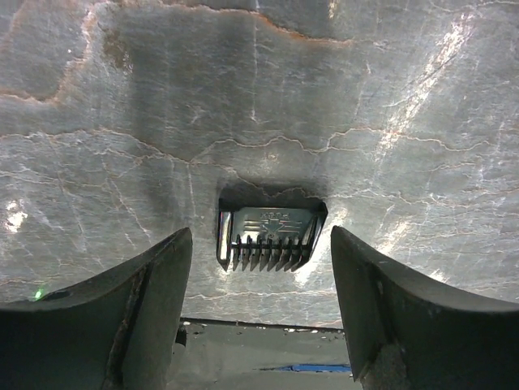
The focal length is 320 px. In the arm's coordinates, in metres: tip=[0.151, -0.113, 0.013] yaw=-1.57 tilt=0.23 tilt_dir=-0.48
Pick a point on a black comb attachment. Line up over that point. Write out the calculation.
Black comb attachment: at (269, 237)
Going straight down, the gripper lands at: (260, 236)
Gap right in the image ≈ 0.004 m
Gap up in the image ≈ -0.001 m
Image right, in the arm's axes = (cos(yaw), sin(yaw)) = (cos(-1.57), sin(-1.57)) = (0.001, -1.000)
Image up, in the arm's axes = (-sin(yaw), cos(yaw)) = (1.000, 0.001)
Move = gap right × image right + gap up × image up = 0.004 × (0.001, -1.000) + (-0.001) × (1.000, 0.001) = (-0.001, -0.004) m
New position = tip + move = (0.151, -0.113) + (-0.001, -0.004) = (0.150, -0.117) m
Distance to move = √((-0.001)² + (-0.004)²) = 0.004 m
Already lined up (within 0.02 m)? 0.004 < 0.02, so yes
